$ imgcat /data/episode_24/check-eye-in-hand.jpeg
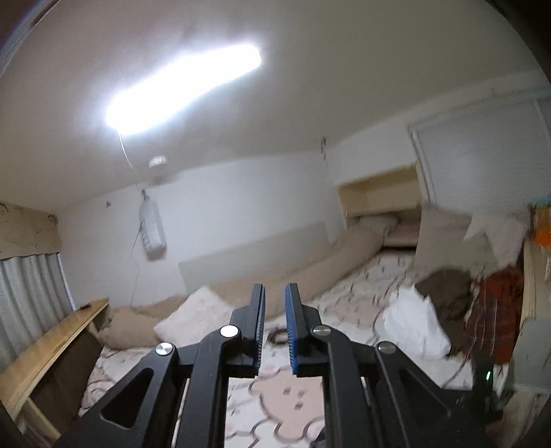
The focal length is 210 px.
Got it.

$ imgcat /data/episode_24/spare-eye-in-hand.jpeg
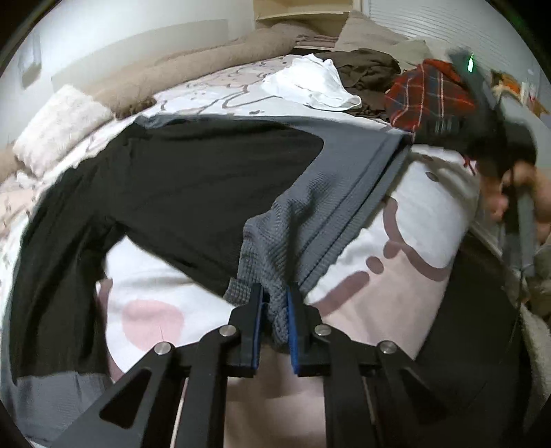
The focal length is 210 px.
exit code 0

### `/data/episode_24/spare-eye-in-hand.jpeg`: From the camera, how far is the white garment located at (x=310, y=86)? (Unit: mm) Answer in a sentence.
The distance between the camera and the white garment located at (x=310, y=86) comes out to 406 millimeters.

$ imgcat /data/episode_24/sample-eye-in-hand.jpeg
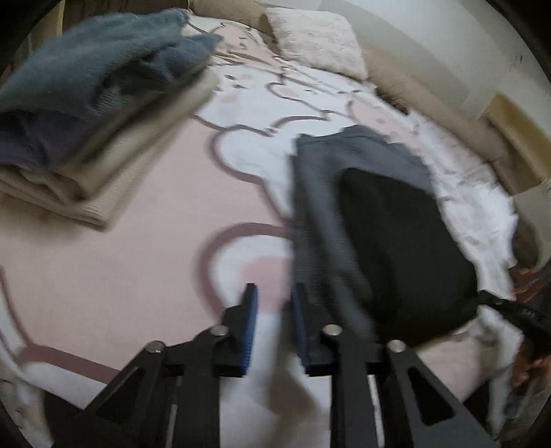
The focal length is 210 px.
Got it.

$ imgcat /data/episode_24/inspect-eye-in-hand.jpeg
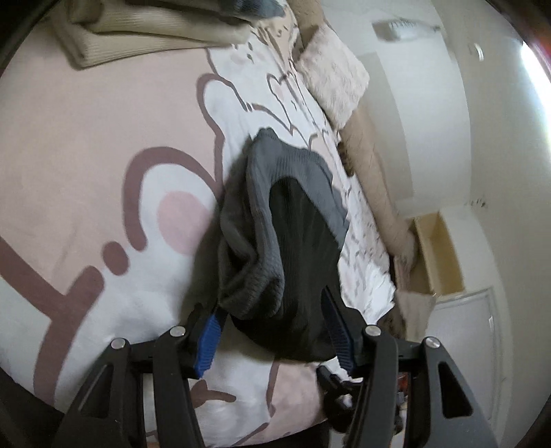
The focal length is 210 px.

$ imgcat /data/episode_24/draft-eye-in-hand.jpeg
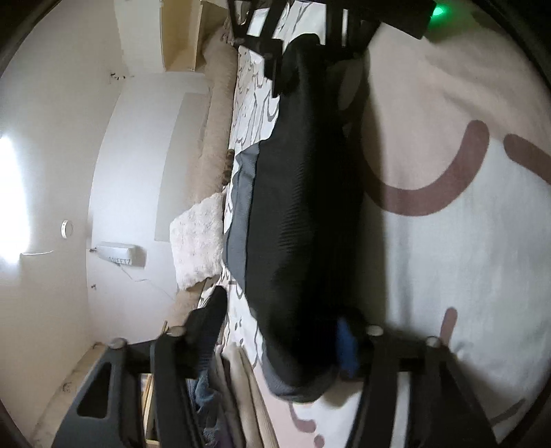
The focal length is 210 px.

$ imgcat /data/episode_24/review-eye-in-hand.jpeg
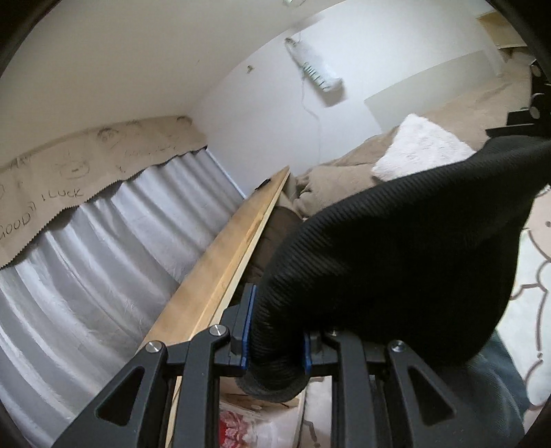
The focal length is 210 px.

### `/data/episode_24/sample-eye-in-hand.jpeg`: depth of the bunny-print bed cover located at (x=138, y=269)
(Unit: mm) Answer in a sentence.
The bunny-print bed cover located at (x=138, y=269) appears at a camera distance of 113 millimeters.

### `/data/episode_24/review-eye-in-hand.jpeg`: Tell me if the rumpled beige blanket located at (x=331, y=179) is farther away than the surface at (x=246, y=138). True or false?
False.

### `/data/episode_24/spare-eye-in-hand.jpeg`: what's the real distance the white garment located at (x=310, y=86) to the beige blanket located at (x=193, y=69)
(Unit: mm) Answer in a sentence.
The beige blanket located at (x=193, y=69) lies at a distance from the white garment located at (x=310, y=86) of about 721 millimeters.

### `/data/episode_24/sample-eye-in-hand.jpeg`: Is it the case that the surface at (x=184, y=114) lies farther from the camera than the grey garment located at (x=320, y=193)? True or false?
True.

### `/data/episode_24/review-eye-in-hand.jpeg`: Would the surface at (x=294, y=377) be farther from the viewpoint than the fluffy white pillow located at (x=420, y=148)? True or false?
False.

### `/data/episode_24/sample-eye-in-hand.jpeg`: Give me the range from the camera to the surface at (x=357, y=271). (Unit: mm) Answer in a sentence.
The distance from the camera to the surface at (x=357, y=271) is 125 millimeters.

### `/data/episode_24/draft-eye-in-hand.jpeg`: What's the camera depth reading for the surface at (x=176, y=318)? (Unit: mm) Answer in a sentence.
The z-distance from the camera to the surface at (x=176, y=318) is 987 millimeters.

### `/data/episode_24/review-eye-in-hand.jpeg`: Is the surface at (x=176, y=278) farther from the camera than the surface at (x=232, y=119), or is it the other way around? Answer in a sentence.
Of the surface at (x=176, y=278) and the surface at (x=232, y=119), the one with the larger depth is the surface at (x=232, y=119).

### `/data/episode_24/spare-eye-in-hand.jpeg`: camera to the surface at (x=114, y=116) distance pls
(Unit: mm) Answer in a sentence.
The surface at (x=114, y=116) lies at roughly 561 millimeters from the camera.

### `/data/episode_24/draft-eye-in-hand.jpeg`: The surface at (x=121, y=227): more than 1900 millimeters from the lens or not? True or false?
False.

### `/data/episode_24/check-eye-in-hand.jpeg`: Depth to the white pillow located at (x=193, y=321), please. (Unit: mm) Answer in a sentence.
The distance between the lens and the white pillow located at (x=193, y=321) is 867 millimeters.

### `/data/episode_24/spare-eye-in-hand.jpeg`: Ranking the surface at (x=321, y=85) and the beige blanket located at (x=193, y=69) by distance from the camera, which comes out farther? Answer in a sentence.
Measured from the camera, the farther of the surface at (x=321, y=85) and the beige blanket located at (x=193, y=69) is the beige blanket located at (x=193, y=69).

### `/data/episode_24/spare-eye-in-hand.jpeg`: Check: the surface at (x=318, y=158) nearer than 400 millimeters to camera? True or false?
True.

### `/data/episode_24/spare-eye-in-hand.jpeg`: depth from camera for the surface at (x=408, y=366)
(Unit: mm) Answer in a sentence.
The surface at (x=408, y=366) sits 52 millimeters from the camera.

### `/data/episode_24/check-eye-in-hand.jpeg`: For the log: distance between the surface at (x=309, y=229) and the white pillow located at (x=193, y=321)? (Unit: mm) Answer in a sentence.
The actual distance between the surface at (x=309, y=229) and the white pillow located at (x=193, y=321) is close to 1092 millimeters.

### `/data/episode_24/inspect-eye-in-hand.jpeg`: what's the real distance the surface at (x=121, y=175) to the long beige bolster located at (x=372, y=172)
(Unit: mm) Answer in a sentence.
The actual distance between the surface at (x=121, y=175) and the long beige bolster located at (x=372, y=172) is close to 1233 millimeters.

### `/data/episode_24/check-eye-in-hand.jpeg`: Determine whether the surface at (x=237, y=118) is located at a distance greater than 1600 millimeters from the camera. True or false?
False.

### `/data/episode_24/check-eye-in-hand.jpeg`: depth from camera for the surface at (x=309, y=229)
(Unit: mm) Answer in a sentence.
The z-distance from the camera to the surface at (x=309, y=229) is 1630 millimeters.

